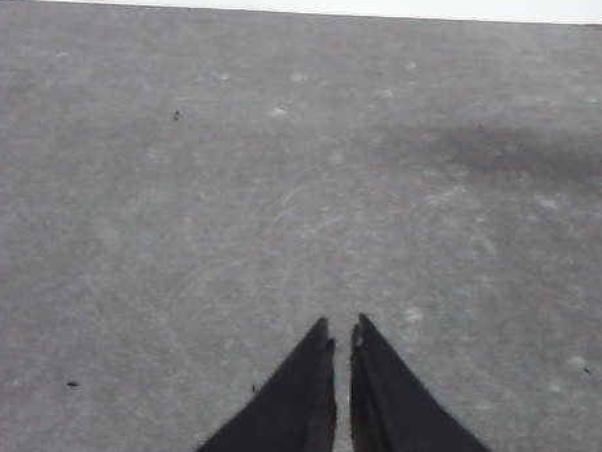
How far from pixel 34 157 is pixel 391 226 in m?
0.23

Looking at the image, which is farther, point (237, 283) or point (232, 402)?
point (237, 283)

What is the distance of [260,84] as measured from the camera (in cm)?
51.4

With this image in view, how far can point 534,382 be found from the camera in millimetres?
260

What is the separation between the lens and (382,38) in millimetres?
626

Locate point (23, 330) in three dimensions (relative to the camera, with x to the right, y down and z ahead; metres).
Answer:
(-0.122, 0.046, 0.279)

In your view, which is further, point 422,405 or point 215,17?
point 215,17

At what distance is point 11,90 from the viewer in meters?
0.48

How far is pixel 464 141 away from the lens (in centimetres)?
44.1

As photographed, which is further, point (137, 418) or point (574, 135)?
point (574, 135)

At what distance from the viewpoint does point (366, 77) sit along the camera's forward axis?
1.768 ft

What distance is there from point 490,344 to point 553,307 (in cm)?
4.7

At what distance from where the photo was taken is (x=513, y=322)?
29.0cm

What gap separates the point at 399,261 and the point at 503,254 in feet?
0.20

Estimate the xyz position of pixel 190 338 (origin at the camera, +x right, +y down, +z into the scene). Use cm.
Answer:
(-4.9, 5.0, 27.7)

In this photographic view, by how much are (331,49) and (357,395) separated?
1.742ft

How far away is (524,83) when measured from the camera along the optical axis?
0.54 meters

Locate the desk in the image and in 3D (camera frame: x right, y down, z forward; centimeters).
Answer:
[535, 148], at (17.6, -5.8, 43.7)
